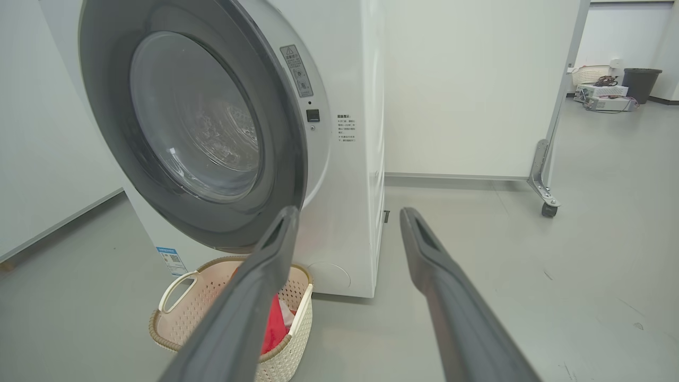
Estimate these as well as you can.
**In this picture, how far from the camera is the point at (508, 123)?
Options: 93.2 cm | 48.3 cm**
93.2 cm

**In this picture, how far from the camera is the point at (422, 157)?
Options: 107.0 cm | 194.3 cm**
107.0 cm

**In this picture, how far from the camera is the point at (120, 139)?
Options: 31.8 cm | 19.6 cm | 83.3 cm | 51.4 cm**
51.4 cm

**In this picture, how far from the camera is the point at (443, 173)?
Options: 30.8 cm | 203.5 cm | 57.8 cm | 108.4 cm**
108.4 cm

**In this picture, how far from the camera is the point at (71, 354)?
Options: 32.5 cm | 17.9 cm | 58.7 cm | 106.3 cm**
58.7 cm

**In this picture, how far from the camera is the point at (130, 365)?
Options: 56.1 cm | 17.5 cm | 38.1 cm | 25.8 cm**
56.1 cm

**Q: distance between the point at (422, 157) and the point at (130, 365)?
Options: 34.5 cm | 62.1 cm | 111.7 cm | 19.2 cm**
111.7 cm

